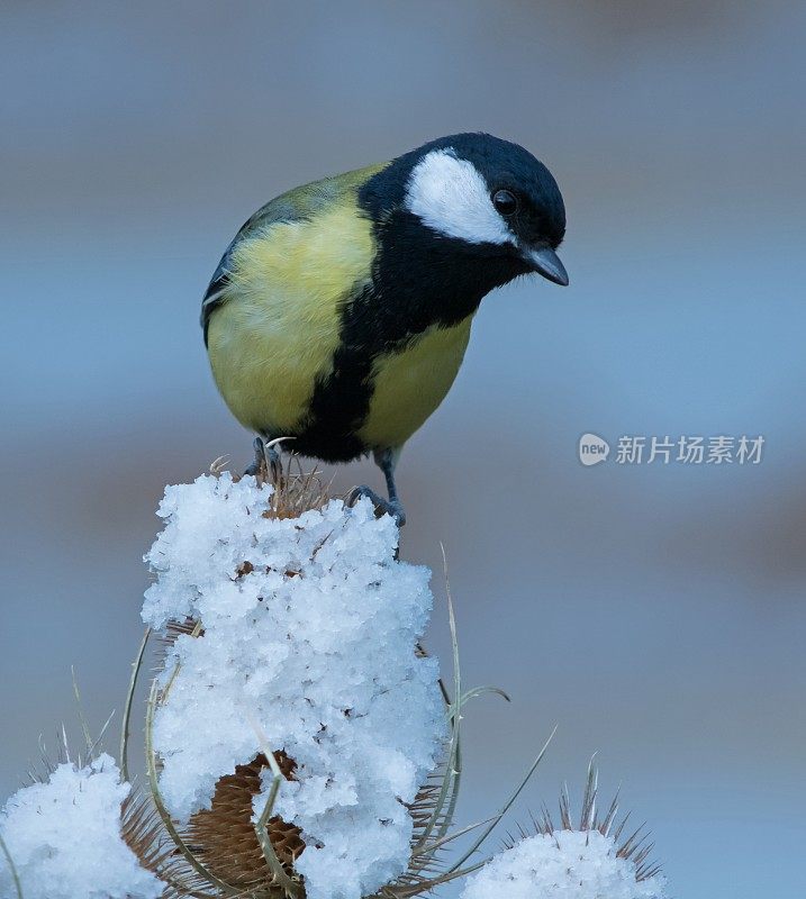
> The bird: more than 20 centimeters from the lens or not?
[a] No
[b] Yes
[b] Yes
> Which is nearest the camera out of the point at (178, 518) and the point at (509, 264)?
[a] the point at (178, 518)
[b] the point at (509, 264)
[a] the point at (178, 518)
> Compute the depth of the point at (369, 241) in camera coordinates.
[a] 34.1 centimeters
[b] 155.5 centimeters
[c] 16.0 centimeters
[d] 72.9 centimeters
[a] 34.1 centimeters
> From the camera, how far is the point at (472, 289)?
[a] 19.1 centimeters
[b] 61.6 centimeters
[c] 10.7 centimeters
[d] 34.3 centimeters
[d] 34.3 centimeters
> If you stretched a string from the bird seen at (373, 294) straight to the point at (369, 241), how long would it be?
1.2 centimeters
